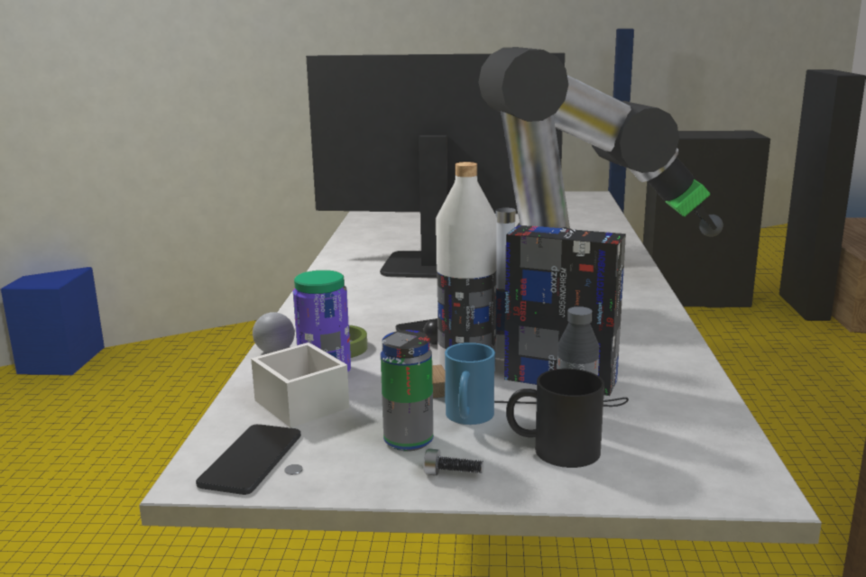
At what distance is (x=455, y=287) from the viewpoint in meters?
1.192

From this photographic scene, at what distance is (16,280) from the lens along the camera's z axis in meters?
3.290

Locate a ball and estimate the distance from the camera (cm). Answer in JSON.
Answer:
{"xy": [273, 333], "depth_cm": 129.3}

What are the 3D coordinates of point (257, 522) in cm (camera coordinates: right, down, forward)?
(-19.6, 26.1, 92.4)

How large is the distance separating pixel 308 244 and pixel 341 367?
9.292 feet

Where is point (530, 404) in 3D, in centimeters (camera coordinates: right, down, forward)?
(13.5, 16.0, 114.5)

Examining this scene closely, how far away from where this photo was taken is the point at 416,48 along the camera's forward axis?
12.728 ft

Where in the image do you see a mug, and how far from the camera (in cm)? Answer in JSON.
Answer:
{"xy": [469, 383], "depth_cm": 107.3}

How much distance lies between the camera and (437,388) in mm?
1163

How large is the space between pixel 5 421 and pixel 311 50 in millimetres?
1946

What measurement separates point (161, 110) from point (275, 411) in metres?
2.639

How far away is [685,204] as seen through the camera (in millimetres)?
1416

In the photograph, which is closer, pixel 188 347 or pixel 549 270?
pixel 549 270

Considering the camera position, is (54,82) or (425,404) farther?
(54,82)

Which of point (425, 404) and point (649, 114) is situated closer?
point (425, 404)

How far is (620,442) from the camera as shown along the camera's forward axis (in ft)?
3.416

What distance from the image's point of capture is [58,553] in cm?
221.0

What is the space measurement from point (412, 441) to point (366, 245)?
0.976m

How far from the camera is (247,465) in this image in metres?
0.986
